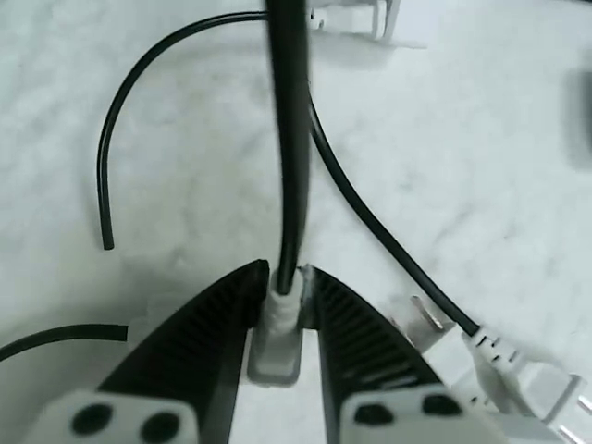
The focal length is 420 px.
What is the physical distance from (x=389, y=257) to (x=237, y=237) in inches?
2.40

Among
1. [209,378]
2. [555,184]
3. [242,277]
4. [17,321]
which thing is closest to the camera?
[209,378]

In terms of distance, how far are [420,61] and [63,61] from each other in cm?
15.4

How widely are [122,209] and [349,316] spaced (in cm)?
10.3

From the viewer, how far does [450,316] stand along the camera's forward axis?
0.16 metres

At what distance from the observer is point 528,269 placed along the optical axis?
6.62 inches

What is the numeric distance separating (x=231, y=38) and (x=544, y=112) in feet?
0.46

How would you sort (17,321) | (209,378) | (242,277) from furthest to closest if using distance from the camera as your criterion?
(17,321) > (242,277) > (209,378)

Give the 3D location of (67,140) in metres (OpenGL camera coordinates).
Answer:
(-0.095, 0.033, -0.169)

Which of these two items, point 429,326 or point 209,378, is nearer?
point 209,378

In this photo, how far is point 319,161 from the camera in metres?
0.17

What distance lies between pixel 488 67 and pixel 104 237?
17.7cm

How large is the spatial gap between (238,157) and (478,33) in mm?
125

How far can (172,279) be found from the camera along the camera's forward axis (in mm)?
158

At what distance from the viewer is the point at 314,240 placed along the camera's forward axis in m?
0.17

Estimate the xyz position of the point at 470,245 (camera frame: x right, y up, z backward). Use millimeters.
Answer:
(67, -9, -169)

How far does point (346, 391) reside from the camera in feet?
0.28

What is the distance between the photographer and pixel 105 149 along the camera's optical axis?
0.15 meters

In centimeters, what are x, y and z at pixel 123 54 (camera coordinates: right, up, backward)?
(-7.7, 7.2, -17.9)

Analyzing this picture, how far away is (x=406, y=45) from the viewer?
16.7 centimetres

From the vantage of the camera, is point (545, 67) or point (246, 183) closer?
point (246, 183)

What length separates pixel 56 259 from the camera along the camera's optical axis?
6.20 inches

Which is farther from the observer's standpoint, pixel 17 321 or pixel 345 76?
pixel 345 76
